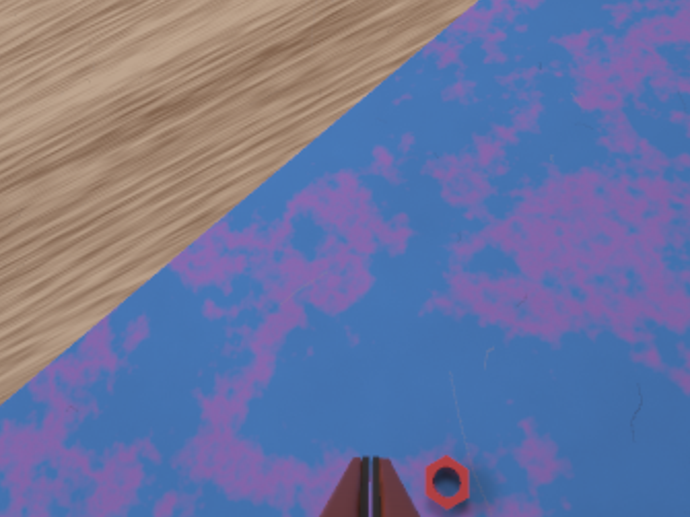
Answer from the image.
real distance the spot at (x=303, y=116) to the nut located at (x=431, y=483) (m): 0.15
the spot at (x=520, y=266) distance to camera (m): 0.21
the nut located at (x=431, y=483) distance from lens (m): 0.19
the spot at (x=303, y=116) z distance from camera (m): 0.25
the spot at (x=390, y=392) camera depth (m): 0.21
